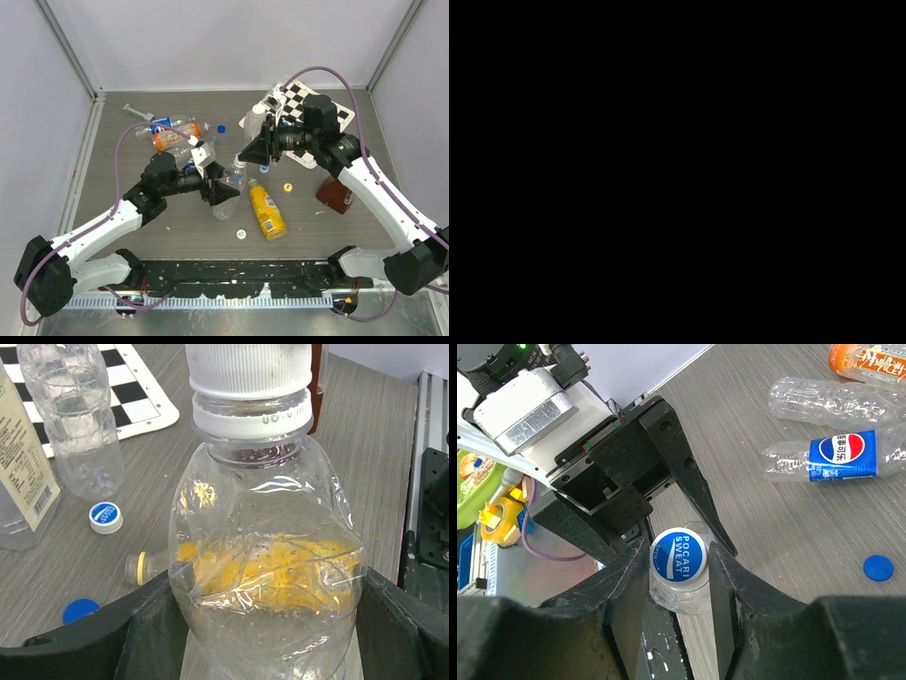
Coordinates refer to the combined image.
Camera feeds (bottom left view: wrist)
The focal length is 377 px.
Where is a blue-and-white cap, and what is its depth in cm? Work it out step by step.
Position in the image: (106, 517)
Opposite edges: (106, 501), (106, 534)
Size in pixels = 534 − 501 = 33 px
Real size ≈ 3.4 cm
Distance = focal length × real size / size in pixels = 377 × 3.4 / 33 = 38.8 cm
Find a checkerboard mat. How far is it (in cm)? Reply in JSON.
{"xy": [130, 390], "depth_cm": 49.2}
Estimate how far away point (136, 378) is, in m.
0.506
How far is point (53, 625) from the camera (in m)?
0.321
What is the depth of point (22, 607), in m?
0.324
